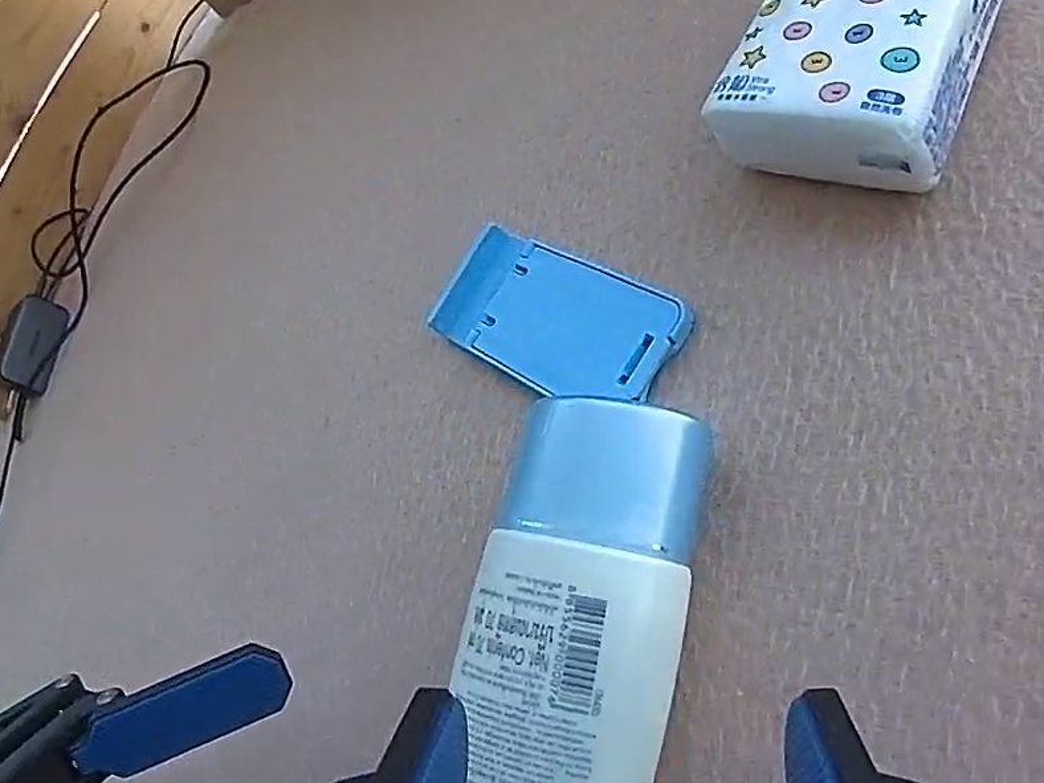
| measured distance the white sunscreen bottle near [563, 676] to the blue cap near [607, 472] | 40 mm. |
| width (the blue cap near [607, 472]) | 39 mm. |
